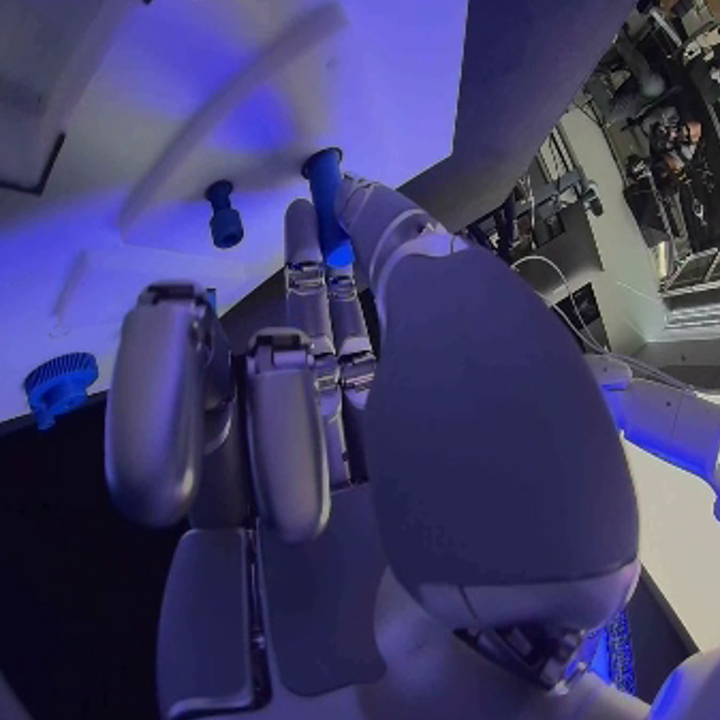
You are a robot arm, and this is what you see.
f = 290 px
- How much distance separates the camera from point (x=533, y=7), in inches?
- 3.0 in.
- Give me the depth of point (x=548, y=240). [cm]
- 120.4 cm.
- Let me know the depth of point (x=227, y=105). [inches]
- 2.9 in.
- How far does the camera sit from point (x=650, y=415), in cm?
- 29.7 cm.
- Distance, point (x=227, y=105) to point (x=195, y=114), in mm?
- 11 mm.
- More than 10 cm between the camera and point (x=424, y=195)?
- Yes.
